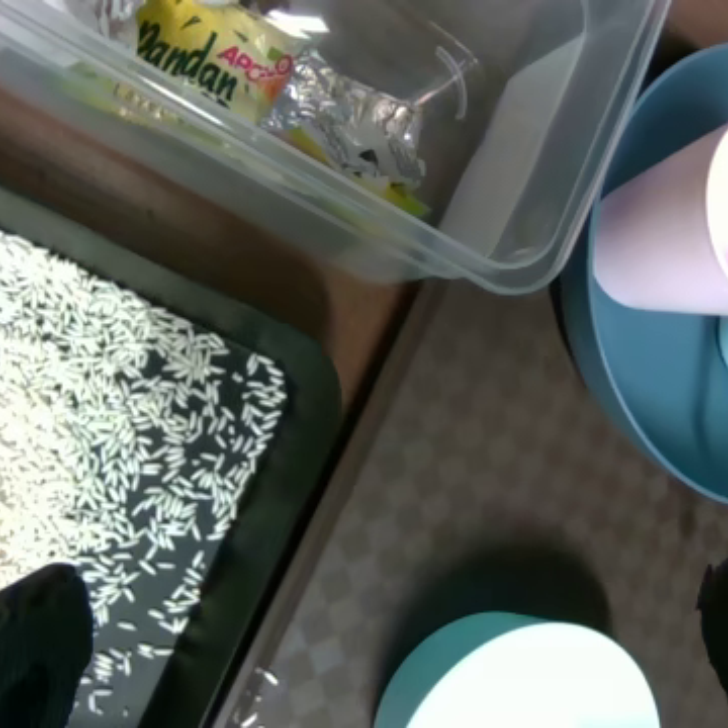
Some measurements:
If the gripper's lateral error is its position minus the yellow-green wrapper's, with rightward positive in the camera view, is that error positive or negative?
Answer:
positive
Scanning the image from right to left, would you reach the yellow-green wrapper after or before the gripper?
Answer:
after
